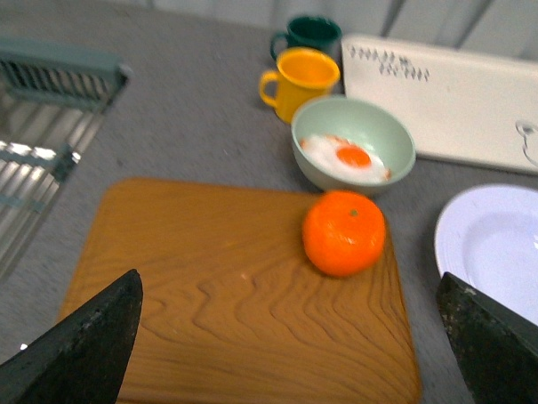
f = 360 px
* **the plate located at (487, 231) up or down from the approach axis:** down
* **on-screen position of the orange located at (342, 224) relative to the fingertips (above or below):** above
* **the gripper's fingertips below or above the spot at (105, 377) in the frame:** above
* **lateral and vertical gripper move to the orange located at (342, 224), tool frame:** right 64 mm, then down 85 mm
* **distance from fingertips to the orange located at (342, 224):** 205 mm
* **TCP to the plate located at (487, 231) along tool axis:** 239 mm
